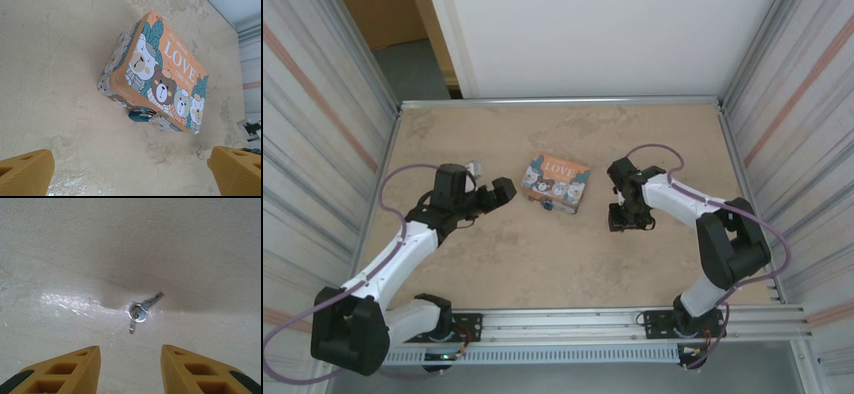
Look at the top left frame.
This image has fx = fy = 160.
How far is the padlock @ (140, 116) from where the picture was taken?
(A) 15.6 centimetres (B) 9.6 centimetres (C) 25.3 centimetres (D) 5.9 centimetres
C
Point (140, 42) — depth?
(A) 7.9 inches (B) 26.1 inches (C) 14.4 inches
A
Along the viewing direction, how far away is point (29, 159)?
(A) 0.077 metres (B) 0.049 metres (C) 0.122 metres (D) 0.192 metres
A
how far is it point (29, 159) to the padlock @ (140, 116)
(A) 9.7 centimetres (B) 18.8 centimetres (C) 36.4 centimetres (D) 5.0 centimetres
B
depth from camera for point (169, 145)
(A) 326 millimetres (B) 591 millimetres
A
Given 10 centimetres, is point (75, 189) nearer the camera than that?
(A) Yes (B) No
B
